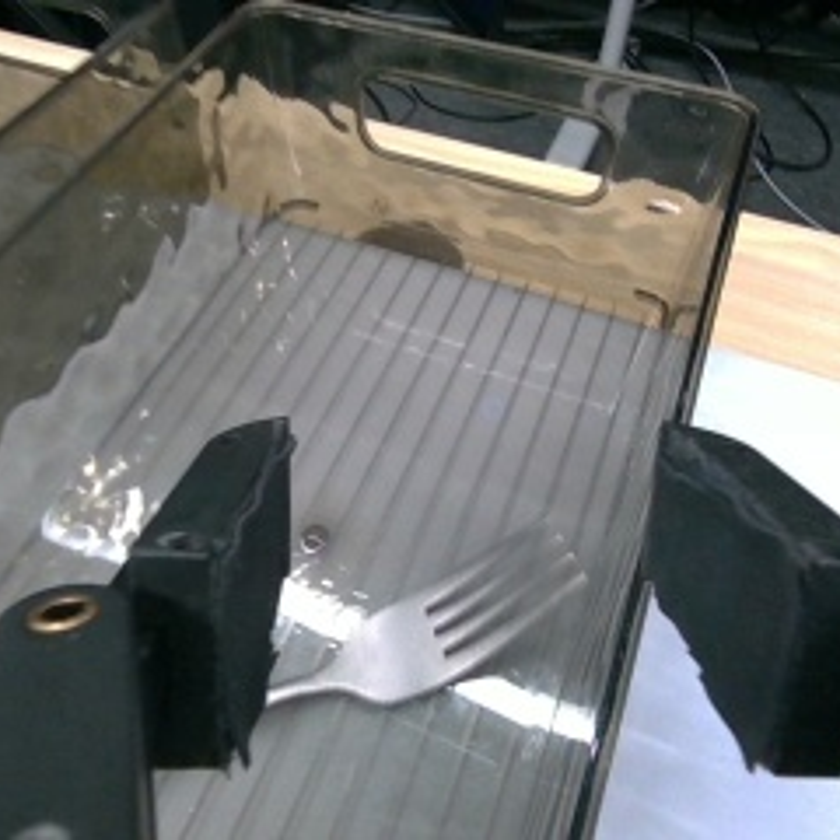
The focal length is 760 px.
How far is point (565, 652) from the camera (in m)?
0.189
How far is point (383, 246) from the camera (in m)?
0.275
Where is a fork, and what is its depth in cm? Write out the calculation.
Location: (425, 642)
Opposite edges: (338, 691), (575, 556)
Span in the image = √((575 − 338)² + (691 − 556)²) = 273 px
True span ≈ 7.1 cm
Distance = focal length × true span ÷ span in the image = 760 × 7.1 ÷ 273 = 19.8 cm
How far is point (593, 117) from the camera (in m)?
0.217
